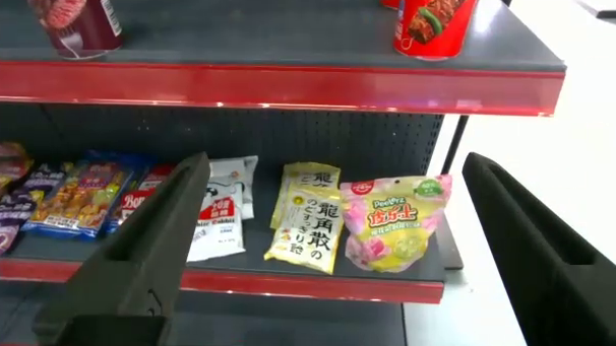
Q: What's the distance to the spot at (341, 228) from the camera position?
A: Approx. 0.668 meters.
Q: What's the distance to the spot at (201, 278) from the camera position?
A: Approx. 0.633 meters.
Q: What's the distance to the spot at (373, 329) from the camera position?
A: Approx. 0.929 meters.
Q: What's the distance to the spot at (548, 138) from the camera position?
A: Approx. 1.713 meters.
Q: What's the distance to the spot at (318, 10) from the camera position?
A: Approx. 0.426 meters.
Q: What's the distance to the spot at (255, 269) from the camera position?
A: Approx. 0.621 meters.
